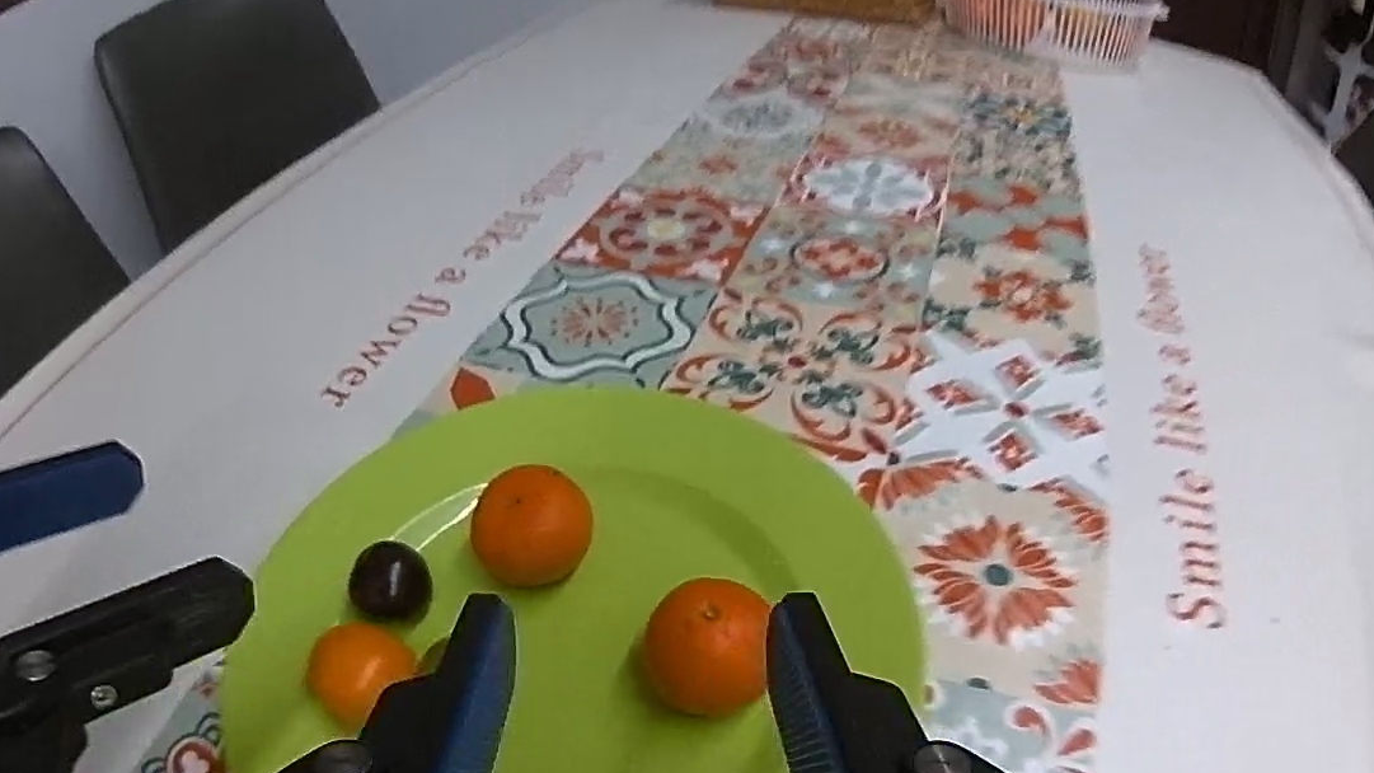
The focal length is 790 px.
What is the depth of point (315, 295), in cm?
42.6
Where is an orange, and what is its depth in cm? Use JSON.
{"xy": [534, 523], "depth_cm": 24.3}
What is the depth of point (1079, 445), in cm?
29.0
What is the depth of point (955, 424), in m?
0.31
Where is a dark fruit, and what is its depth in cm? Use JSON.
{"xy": [392, 580], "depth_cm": 23.9}
